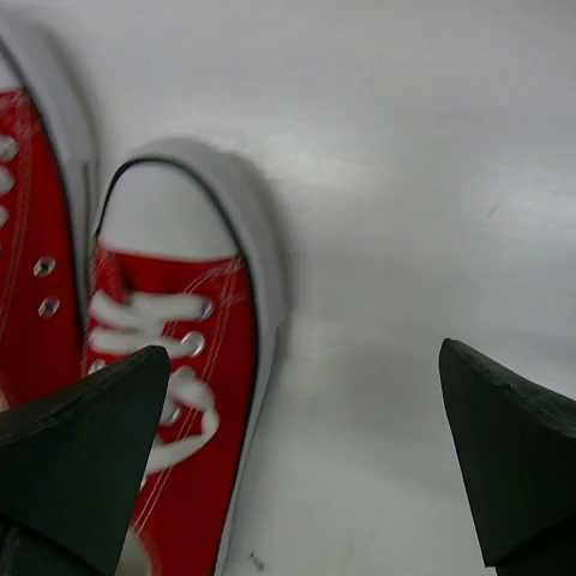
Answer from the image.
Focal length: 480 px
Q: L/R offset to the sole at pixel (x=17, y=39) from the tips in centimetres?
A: Left 13.5 centimetres
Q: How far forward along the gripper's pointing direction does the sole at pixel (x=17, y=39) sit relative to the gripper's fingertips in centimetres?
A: Approximately 15.1 centimetres
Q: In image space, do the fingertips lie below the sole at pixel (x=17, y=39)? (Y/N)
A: Y
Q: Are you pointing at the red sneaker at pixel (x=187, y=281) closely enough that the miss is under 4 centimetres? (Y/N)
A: N
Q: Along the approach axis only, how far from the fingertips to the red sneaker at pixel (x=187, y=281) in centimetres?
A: Approximately 5.3 centimetres
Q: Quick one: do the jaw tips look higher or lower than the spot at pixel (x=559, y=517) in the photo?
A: Higher
